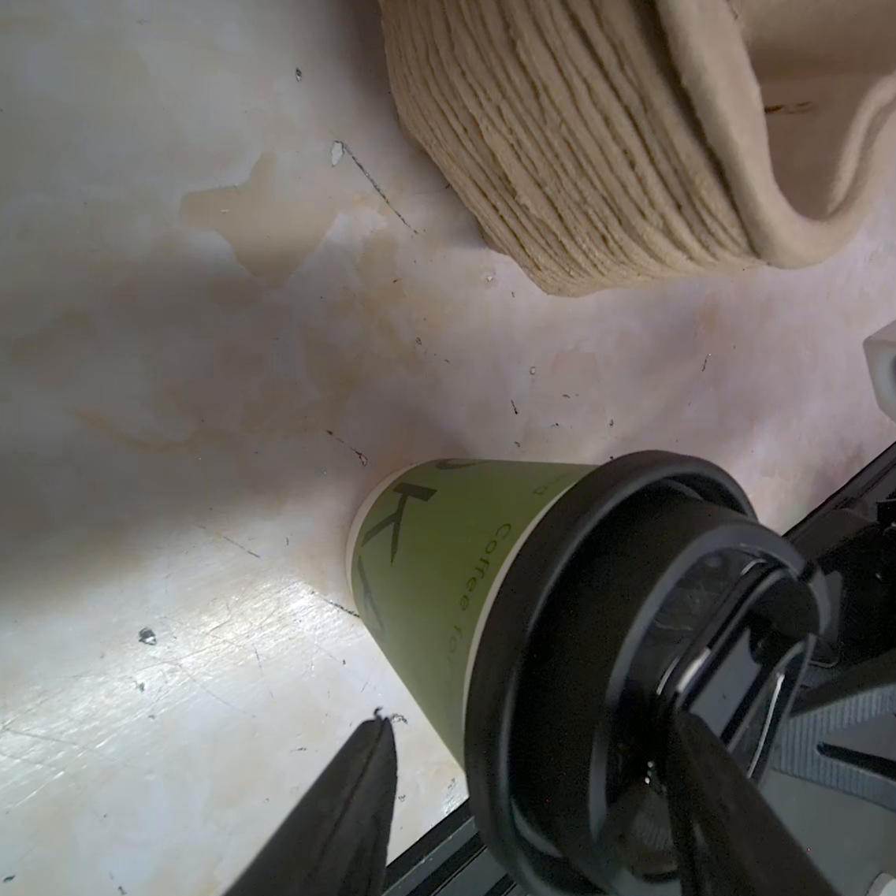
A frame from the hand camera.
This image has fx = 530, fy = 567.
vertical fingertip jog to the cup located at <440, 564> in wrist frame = Up by 0.012m
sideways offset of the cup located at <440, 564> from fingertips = Left by 0.018m
